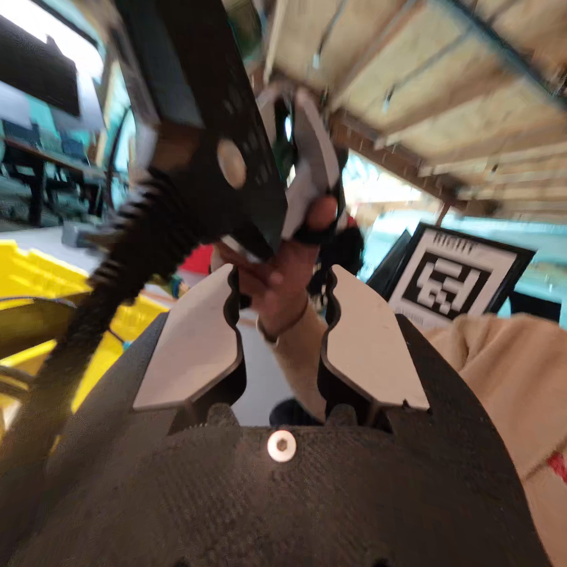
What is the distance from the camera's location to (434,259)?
0.633 m

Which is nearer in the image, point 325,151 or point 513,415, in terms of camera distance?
point 325,151

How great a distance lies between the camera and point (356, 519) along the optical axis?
0.133 ft

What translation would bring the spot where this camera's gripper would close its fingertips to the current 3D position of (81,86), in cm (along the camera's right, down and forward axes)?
(-28.6, -27.1, 19.3)

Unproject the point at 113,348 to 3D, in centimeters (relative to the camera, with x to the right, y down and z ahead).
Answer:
(-26.7, 10.2, 37.5)

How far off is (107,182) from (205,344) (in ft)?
2.922

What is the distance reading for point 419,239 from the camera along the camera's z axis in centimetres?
65.5

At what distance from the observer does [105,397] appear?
0.062 m

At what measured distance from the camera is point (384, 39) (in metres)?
2.645

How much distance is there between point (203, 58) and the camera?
7.2 cm

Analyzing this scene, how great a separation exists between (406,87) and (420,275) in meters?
4.067

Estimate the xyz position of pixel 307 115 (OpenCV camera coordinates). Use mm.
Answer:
(11, -79, 112)

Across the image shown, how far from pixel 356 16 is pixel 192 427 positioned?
13.366 ft

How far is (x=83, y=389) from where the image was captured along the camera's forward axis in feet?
0.982

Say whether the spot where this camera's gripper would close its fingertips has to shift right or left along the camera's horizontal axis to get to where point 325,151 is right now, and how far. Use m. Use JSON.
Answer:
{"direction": "right", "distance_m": 0.023}

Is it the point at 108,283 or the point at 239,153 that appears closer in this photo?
the point at 108,283

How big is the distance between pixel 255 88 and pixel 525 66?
2796mm

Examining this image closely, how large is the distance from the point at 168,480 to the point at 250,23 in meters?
0.154

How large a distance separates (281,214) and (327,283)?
0.042 m

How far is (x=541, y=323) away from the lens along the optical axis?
313 millimetres

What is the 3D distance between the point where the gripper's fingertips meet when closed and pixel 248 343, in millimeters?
456

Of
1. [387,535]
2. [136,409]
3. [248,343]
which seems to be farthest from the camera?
[248,343]

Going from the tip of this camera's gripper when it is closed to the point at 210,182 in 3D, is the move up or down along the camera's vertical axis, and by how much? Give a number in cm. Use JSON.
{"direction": "up", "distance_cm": 2.5}

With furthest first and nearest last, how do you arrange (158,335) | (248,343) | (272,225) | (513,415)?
(248,343) → (513,415) → (272,225) → (158,335)

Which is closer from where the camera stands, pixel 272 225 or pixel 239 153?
pixel 239 153

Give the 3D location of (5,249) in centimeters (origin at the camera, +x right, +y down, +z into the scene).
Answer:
(-42.2, -5.1, 36.1)

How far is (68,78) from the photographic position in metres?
0.319
